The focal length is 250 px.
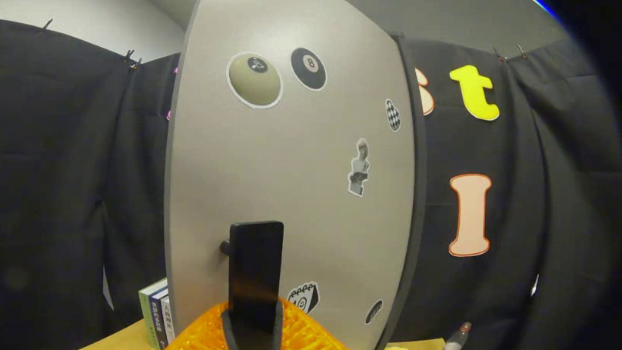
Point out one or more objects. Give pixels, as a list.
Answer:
- black bar handle [256,261]
- shoe cabinet door [294,168]
- small bottle [450,348]

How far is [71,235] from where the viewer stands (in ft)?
1.62

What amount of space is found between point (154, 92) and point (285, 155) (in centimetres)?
83.3

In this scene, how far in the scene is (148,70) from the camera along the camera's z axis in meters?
0.74

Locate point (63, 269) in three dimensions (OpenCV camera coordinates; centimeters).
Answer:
(-76.0, 32.3, 44.0)

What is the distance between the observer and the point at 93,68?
1.887 feet

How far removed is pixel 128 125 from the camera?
0.68 meters

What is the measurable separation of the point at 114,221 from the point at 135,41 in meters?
1.15

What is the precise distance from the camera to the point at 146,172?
0.69 metres

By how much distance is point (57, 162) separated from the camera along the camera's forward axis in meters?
0.48

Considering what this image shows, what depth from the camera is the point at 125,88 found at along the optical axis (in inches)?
27.80

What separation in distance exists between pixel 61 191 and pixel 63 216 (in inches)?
3.70

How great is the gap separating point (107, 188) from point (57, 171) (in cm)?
20.1

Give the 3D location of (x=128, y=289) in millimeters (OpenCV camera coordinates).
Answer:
(-595, 432, 589)

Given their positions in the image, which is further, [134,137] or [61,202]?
[134,137]

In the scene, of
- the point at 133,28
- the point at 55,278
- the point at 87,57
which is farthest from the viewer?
the point at 133,28

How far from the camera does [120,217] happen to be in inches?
24.81

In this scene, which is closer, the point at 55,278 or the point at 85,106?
the point at 55,278
